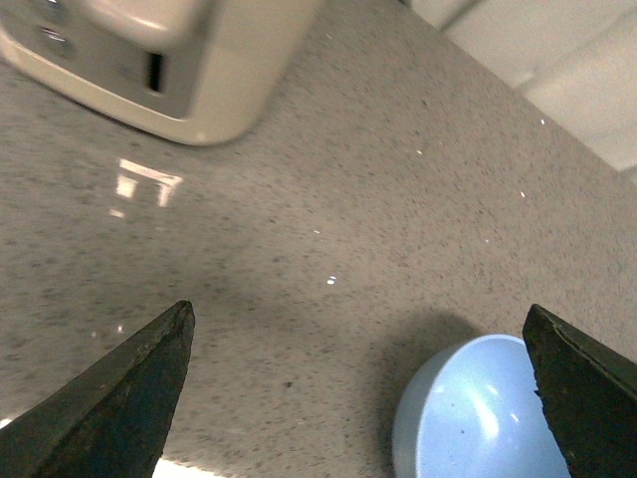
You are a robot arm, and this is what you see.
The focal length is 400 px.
<question>find the forward offset of the blue bowl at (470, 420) from the fingertips along the gripper's pointing direction
[meters] Number only.</question>
<answer>0.100</answer>
<question>Please give the horizontal and the vertical move that line up the jaws with the blue bowl. [meters] Number only. Use signs: + is right and down.</question>
<answer>[0.097, 0.180]</answer>
